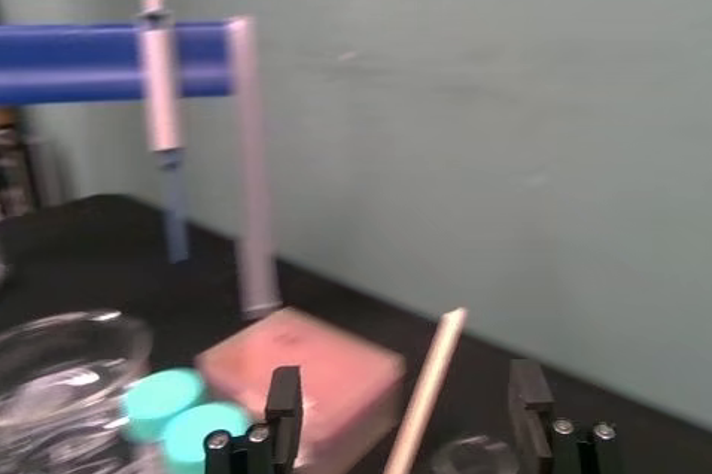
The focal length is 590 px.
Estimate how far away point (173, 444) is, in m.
0.236
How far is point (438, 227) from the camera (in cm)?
87.5
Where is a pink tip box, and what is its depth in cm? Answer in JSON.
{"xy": [352, 377], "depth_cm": 38.7}
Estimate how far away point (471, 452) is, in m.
0.339
